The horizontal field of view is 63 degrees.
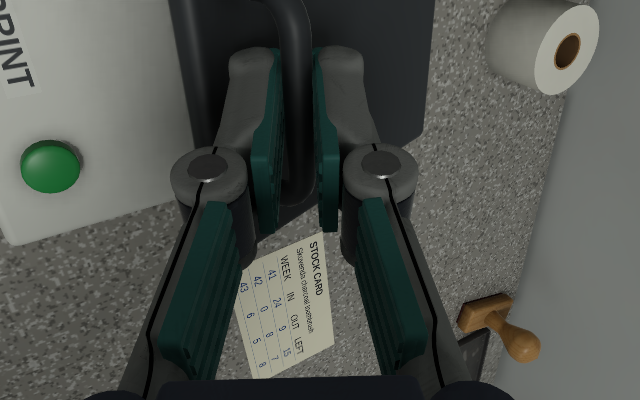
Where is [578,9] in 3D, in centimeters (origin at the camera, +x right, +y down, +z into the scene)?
(16.6, -12.2, 33.6)

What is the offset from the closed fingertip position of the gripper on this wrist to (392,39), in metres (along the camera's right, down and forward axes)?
(0.033, -0.040, 0.064)

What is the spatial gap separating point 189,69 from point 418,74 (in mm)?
116

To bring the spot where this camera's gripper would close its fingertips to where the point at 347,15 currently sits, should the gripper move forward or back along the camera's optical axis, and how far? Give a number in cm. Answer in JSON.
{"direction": "forward", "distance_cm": 3.9}

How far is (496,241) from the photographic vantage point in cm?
50.7

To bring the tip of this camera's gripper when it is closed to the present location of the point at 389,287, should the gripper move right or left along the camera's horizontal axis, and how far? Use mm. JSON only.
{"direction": "right", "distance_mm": 17}

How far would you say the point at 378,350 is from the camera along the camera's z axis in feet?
0.317

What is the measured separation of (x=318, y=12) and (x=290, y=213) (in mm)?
69

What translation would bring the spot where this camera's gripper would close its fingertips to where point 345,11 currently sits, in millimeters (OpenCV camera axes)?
(14, -41, 38)

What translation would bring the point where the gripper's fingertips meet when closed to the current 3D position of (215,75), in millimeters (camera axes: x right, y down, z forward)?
(-22, -12, 6)

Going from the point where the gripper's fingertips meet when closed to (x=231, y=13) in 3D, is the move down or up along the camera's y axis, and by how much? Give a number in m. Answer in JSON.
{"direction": "up", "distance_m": 0.028}

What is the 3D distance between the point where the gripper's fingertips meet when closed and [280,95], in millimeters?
7

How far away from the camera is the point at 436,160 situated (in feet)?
1.333

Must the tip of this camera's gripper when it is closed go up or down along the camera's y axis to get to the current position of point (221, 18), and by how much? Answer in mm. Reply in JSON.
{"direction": "up", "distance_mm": 26}

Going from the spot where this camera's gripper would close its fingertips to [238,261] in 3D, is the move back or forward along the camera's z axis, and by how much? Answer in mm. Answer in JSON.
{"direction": "back", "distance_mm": 21}

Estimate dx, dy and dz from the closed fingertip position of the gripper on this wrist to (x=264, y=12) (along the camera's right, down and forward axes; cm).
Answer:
(-1.0, -3.1, 1.2)

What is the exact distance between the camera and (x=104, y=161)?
188 mm

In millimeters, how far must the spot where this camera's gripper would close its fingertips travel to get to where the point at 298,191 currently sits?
23

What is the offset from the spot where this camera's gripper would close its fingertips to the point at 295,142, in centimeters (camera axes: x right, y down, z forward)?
(-0.1, 0.6, 0.5)

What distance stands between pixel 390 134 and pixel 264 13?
0.304ft
